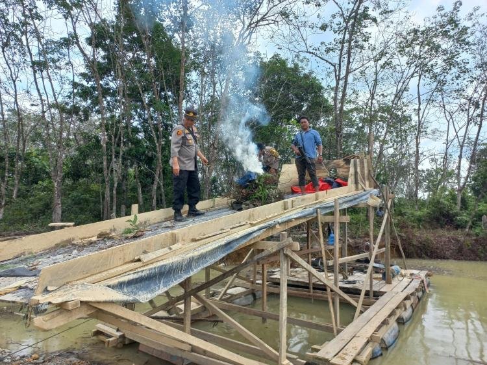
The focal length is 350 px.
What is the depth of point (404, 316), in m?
6.488
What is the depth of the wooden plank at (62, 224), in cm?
418.4
